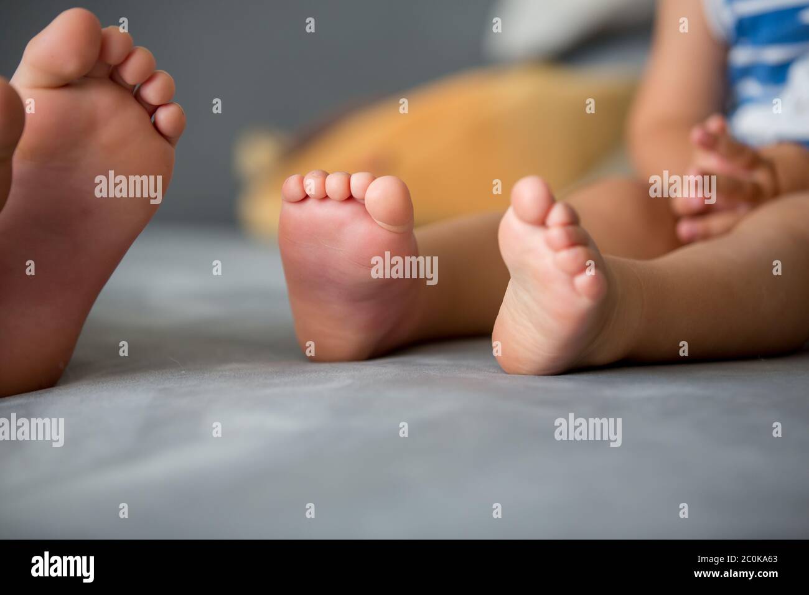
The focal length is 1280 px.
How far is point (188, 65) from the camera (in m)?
1.526
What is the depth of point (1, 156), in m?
0.612
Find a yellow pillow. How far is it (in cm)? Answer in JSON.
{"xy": [453, 139], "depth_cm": 130.5}
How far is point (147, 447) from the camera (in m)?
0.590
